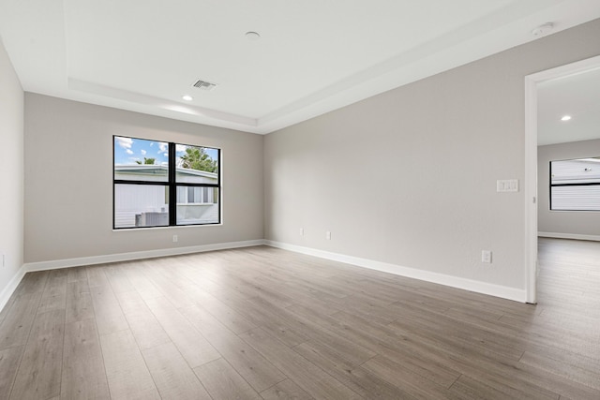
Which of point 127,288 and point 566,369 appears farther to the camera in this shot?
point 127,288

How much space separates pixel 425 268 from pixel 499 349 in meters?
1.60

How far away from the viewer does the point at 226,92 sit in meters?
4.17

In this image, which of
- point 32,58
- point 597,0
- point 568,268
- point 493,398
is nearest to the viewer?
point 493,398

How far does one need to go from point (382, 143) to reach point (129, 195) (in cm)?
417

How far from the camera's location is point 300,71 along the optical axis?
352 centimetres

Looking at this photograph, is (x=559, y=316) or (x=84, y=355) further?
(x=559, y=316)

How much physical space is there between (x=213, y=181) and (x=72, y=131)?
231 cm

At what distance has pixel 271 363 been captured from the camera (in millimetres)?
1676

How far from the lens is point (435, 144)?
3.32 meters

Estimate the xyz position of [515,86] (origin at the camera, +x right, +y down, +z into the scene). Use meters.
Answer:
(2.10, -1.11, 2.71)

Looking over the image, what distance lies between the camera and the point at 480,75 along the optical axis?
293 cm

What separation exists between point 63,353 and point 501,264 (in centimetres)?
371

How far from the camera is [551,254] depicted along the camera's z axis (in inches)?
200

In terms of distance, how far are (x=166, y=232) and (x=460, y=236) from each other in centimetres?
459

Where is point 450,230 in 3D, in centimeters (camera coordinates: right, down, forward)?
(172, 35, 317)

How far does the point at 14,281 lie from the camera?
10.2 ft

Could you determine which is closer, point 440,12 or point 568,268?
point 440,12

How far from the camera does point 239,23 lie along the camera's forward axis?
8.41 feet

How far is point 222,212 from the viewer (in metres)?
5.65

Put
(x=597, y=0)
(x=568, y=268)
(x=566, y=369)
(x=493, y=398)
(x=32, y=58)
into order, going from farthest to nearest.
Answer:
(x=568, y=268) > (x=32, y=58) > (x=597, y=0) > (x=566, y=369) > (x=493, y=398)

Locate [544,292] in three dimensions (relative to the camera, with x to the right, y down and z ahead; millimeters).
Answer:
(2595, 986, 2941)

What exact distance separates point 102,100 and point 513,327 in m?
5.52
